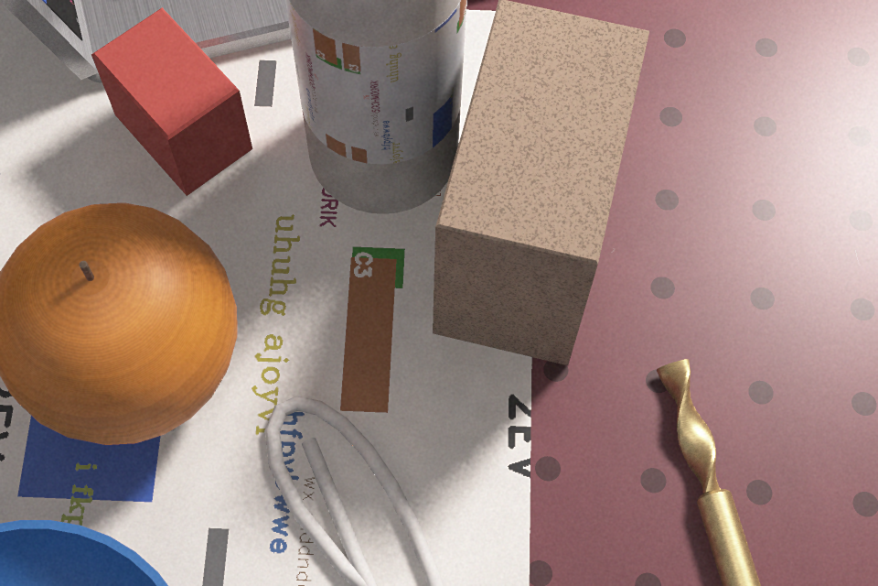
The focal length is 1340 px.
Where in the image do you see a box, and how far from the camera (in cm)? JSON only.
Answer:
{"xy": [534, 180], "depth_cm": 42.8}

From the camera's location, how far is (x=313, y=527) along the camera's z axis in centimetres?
46.9

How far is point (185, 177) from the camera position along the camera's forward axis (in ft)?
1.686

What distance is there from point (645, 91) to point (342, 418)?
0.187 meters

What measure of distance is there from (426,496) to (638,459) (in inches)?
3.09

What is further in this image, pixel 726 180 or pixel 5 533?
pixel 726 180

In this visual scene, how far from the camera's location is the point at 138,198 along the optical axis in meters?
0.526

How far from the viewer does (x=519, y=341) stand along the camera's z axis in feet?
1.608

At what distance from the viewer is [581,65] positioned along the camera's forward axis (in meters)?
0.446

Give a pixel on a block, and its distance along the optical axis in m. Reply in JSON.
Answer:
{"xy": [174, 101], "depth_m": 0.491}

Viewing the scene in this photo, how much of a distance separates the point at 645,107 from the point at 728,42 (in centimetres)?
4.9

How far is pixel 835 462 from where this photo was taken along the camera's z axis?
0.488m

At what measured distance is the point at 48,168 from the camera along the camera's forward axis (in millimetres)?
531

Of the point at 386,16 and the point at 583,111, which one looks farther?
the point at 583,111

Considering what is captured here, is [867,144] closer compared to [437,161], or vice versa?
[437,161]

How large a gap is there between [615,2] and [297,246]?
0.174 meters

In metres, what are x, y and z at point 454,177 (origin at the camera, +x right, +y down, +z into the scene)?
(0.005, -0.037, 0.428)

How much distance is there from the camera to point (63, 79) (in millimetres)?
548

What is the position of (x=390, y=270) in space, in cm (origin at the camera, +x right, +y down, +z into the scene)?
(-1.9, -0.9, 51.5)
